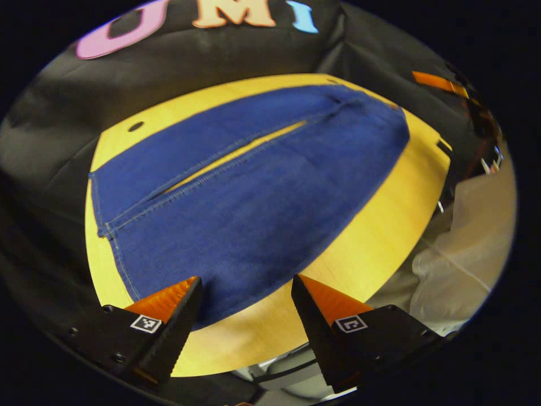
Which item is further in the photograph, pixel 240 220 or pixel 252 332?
pixel 240 220

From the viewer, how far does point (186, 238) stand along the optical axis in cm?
18.1

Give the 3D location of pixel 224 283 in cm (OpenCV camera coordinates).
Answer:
(-4.3, 9.0, 15.6)

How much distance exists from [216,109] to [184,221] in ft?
1.020

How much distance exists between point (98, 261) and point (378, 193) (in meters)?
0.420

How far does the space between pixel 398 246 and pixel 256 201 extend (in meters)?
0.200

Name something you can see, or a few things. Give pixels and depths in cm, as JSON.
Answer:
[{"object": "jeans", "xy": [248, 186], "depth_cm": 22.7}, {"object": "table", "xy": [384, 225], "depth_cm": 20.2}]

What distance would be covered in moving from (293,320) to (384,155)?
32.6 centimetres

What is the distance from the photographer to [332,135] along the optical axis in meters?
0.296

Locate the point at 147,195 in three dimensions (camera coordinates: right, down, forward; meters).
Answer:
(-0.170, -0.012, 0.208)

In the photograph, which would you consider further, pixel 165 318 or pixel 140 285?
pixel 140 285

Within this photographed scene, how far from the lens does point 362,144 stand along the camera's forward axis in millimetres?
287

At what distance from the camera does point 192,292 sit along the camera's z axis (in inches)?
4.12

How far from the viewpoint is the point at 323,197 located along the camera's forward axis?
21.9cm

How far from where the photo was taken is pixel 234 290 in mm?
153

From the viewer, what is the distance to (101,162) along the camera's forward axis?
0.820ft

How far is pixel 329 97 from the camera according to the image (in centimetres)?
40.1

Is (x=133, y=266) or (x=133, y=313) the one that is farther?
(x=133, y=266)
